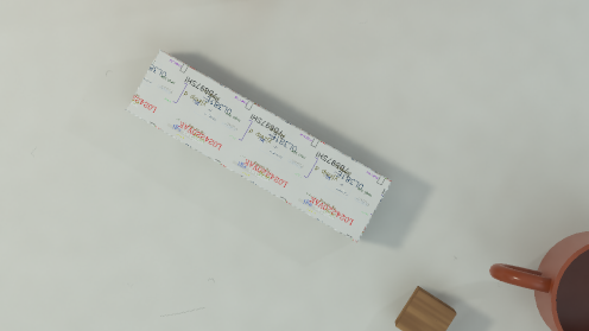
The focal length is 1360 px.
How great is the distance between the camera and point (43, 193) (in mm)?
965

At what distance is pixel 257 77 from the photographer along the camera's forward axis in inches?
37.66

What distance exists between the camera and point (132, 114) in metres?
0.96

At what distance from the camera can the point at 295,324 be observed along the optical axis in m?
0.96

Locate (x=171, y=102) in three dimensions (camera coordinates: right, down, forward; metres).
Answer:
(-0.083, -0.043, 0.924)

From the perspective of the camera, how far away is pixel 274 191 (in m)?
0.92

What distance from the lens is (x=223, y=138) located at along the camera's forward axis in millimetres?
922

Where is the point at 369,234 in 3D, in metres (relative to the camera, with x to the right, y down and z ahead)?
(0.053, 0.048, 0.953)

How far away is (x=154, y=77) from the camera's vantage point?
0.93m

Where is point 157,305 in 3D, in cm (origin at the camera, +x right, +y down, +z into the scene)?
(-9.6, 9.8, 96.1)

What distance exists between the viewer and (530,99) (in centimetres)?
94.7

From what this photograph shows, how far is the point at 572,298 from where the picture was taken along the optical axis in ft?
3.09
